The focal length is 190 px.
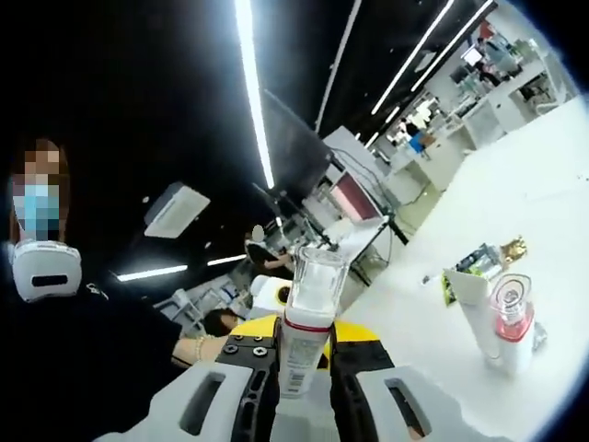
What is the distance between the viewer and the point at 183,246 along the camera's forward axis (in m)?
3.960

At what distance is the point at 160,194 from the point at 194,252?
2893 mm

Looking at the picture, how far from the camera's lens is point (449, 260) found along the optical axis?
40.5cm

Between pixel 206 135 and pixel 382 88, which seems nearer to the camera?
pixel 206 135

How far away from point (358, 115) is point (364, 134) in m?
0.632

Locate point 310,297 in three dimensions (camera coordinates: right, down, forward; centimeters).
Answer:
(0.2, 3.6, 9.9)

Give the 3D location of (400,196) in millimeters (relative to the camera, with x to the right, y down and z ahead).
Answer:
(1945, -669, 3634)

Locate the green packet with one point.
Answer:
[483, 261]

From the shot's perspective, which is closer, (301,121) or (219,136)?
(301,121)

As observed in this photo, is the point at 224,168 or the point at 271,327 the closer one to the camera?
the point at 271,327

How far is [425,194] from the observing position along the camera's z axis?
10.785 feet

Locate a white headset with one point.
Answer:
[41, 267]

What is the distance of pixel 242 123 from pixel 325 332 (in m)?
2.996

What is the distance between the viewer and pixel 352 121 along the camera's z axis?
4.971 metres

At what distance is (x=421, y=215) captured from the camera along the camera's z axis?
8.905 ft

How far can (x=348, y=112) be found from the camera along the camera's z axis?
14.855ft

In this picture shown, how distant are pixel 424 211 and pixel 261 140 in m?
2.866

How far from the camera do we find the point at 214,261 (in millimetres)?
5332

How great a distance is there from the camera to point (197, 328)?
4449mm
